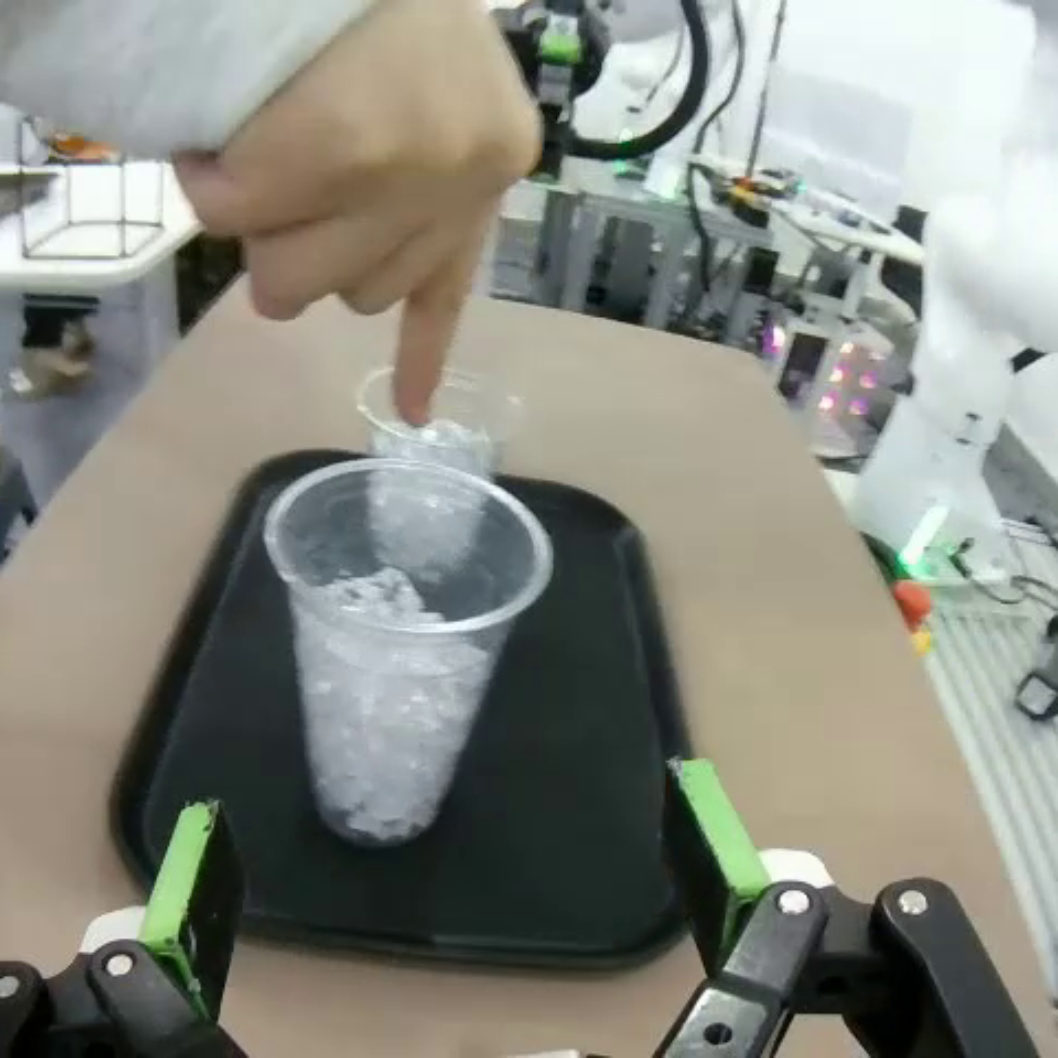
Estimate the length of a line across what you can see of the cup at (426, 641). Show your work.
True span: about 12.6 cm
Edge pixels: (392, 462), (452, 776)
Span in pixels = sqrt((452 - 392)^2 + (776 - 462)^2) = 320 px
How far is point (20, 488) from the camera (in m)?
1.301
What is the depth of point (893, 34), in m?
3.197
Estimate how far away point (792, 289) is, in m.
2.619
